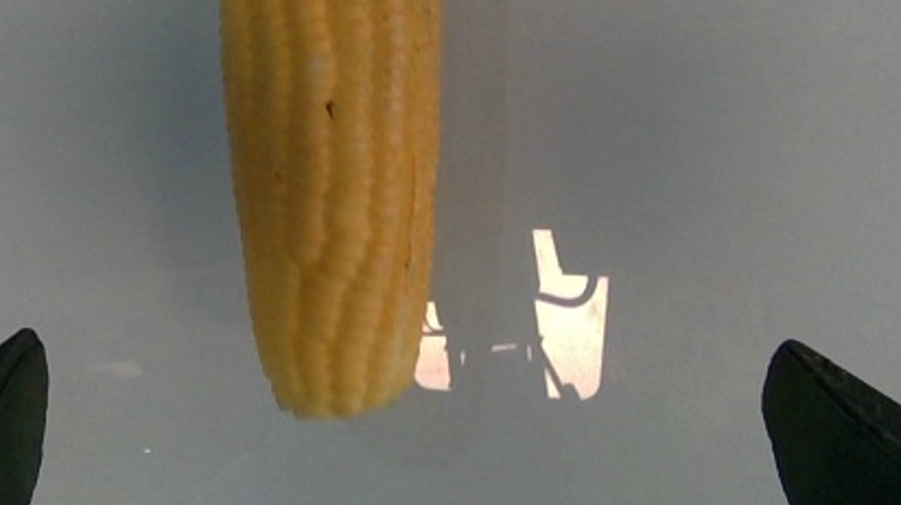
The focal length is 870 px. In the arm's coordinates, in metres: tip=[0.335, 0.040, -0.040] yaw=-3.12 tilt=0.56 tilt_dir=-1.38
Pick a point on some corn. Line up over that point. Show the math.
Corn: pixel (326, 51)
Where the gripper would land: (411, 287)
Error right in the image ≈ -0.017 m
Error up in the image ≈ 0.048 m
Image right, in the arm's axes = (cos(yaw), sin(yaw)) = (cos(-3.12), sin(-3.12)) = (-1.000, -0.022)
Image up, in the arm's axes = (-sin(yaw), cos(yaw)) = (0.022, -1.000)
Move = error right × image right + error up × image up = -0.017 × (-1.000, -0.022) + 0.048 × (0.022, -1.000) = (0.018, -0.048) m
New position = tip + move = (0.335, 0.040) + (0.018, -0.048) = (0.353, -0.008) m
Length of the move = √(0.018² + (-0.048)²) = 0.051 m
Lined up before moving (within 0.02 m)? 0.051 ≥ 0.02, so no
